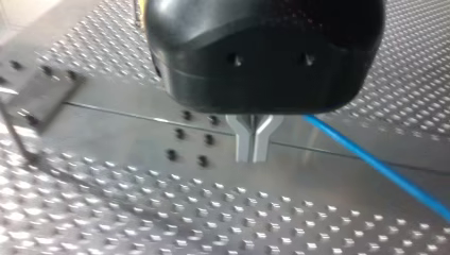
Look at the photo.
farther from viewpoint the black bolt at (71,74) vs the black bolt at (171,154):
The black bolt at (71,74)
